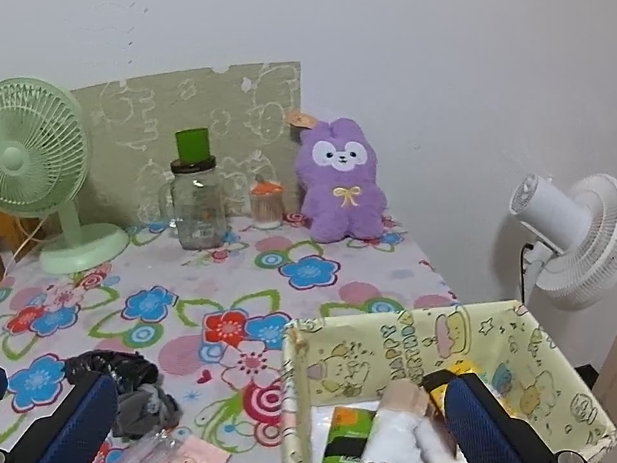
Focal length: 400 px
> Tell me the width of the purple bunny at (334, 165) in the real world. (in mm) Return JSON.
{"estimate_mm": 118}
